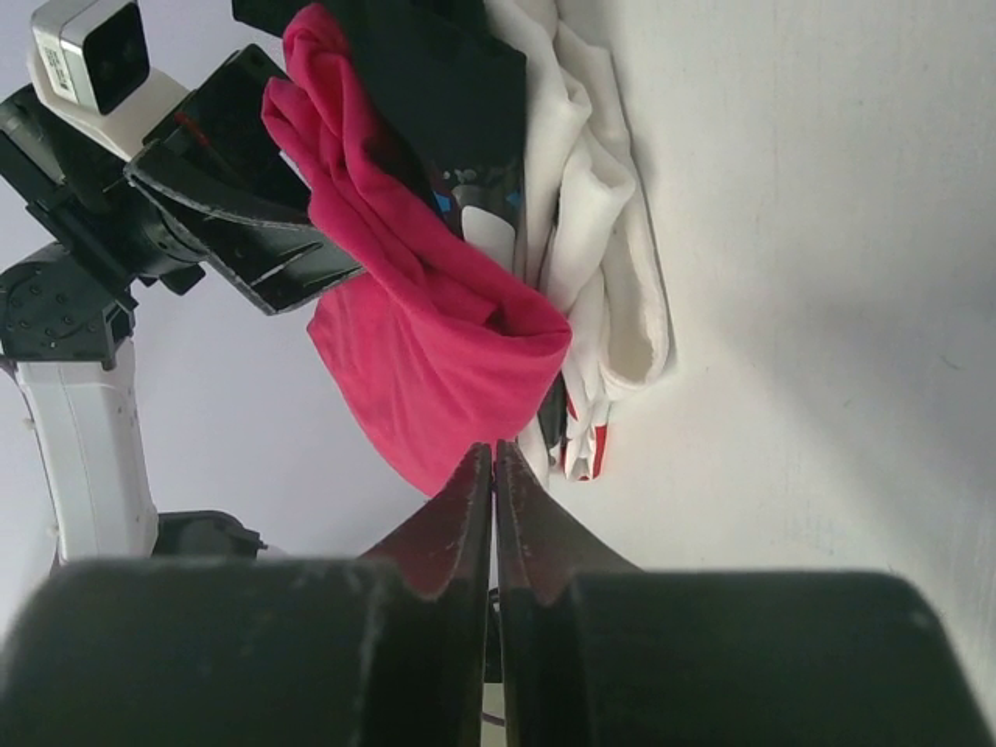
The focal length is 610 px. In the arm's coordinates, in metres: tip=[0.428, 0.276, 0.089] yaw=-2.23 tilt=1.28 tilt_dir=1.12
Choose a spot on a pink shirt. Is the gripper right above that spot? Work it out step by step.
Pink shirt: pixel (420, 366)
Spot straight below the gripper: (770, 372)
Error right in the picture ≈ -0.075 m
Error up in the picture ≈ -0.080 m
Picture right, in the arm's axes = (cos(yaw), sin(yaw)) = (cos(-2.23), sin(-2.23)) = (-0.612, -0.790)
Picture up, in the arm's axes = (-sin(yaw), cos(yaw)) = (0.790, -0.612)
Move = error right * picture right + error up * picture up = -0.075 * (-0.612, -0.790) + (-0.080) * (0.790, -0.612) = (-0.017, 0.108) m
Goal = tip + move = (0.428, 0.276) + (-0.017, 0.108) = (0.411, 0.384) m
Distance to move = sqrt((-0.017)^2 + 0.108^2) = 0.109 m
Lined up (within 0.02 m)? 0.109 >= 0.02, so no
